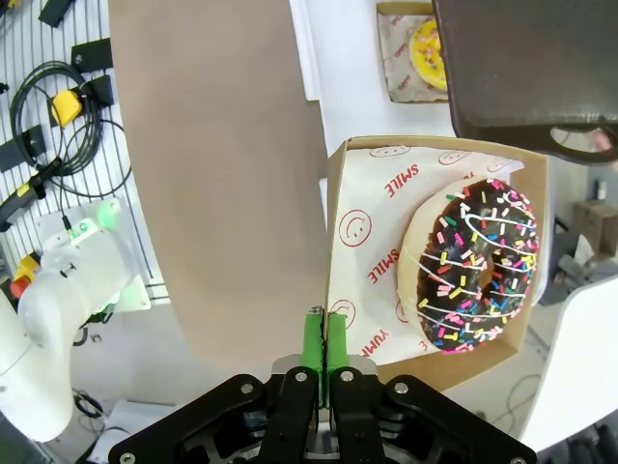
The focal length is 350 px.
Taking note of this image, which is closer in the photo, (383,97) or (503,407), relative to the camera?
(383,97)

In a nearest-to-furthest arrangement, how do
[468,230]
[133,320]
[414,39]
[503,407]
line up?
[468,230] < [414,39] < [133,320] < [503,407]

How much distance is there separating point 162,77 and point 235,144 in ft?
0.450

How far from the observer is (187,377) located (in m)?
1.657

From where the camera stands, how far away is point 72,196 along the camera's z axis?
581mm

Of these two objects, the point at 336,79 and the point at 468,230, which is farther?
the point at 336,79

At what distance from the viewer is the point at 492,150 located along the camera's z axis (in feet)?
0.540

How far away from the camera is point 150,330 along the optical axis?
155.6 cm

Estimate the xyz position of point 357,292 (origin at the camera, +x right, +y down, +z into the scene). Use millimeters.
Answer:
(24, 26, 173)

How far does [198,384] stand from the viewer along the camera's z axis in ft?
5.492

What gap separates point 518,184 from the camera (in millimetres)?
184

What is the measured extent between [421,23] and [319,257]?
1.158ft

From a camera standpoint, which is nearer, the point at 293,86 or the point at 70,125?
the point at 293,86

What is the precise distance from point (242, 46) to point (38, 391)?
1.664ft

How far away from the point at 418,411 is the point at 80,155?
69.0cm

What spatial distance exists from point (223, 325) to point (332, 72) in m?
0.400

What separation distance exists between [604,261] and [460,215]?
1.883 meters

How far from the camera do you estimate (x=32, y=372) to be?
31.2 cm

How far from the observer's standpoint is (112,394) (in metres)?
1.709

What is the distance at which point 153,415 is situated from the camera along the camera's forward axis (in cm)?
164.6

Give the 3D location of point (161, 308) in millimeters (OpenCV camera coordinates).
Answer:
(-693, 319, 1517)

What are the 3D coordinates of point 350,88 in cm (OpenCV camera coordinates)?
(5.0, -19.0, 41.0)

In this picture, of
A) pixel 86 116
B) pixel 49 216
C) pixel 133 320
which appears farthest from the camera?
pixel 133 320
